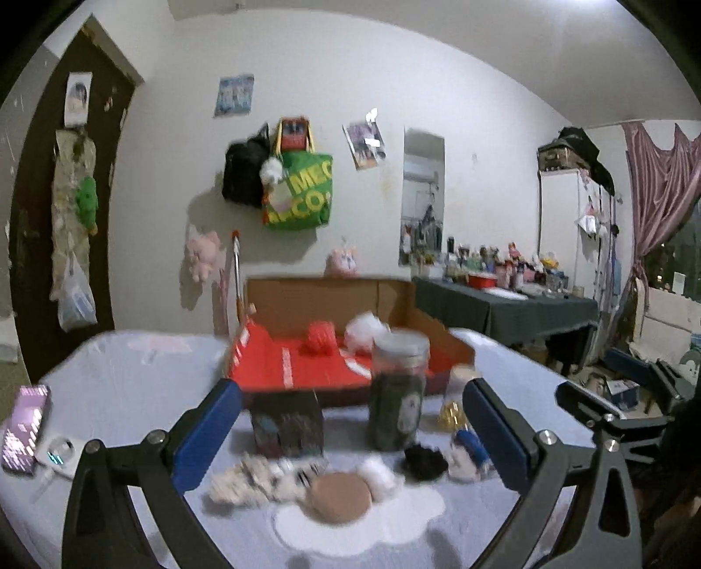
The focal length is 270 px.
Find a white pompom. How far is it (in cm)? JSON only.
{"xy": [363, 330], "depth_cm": 50.0}
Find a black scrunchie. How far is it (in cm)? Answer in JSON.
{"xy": [423, 459], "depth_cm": 21.4}
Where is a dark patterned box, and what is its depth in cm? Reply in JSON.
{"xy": [287, 422], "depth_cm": 22.3}
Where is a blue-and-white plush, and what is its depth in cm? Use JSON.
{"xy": [469, 451], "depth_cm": 24.1}
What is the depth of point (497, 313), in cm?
94.8
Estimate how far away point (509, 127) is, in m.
1.516
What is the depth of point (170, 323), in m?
1.267
